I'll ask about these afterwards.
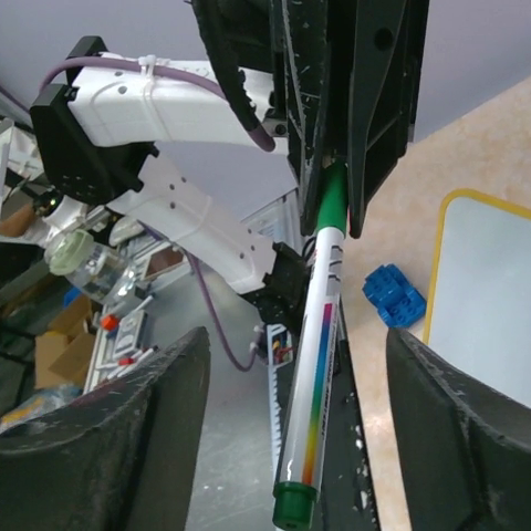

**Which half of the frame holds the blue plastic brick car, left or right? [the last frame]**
right

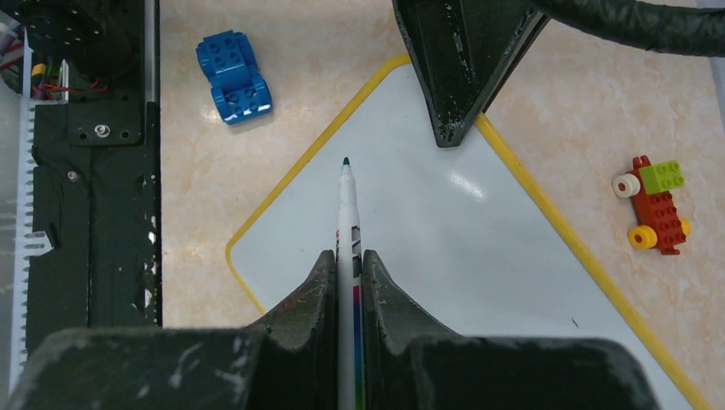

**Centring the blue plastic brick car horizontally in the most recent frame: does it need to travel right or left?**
right

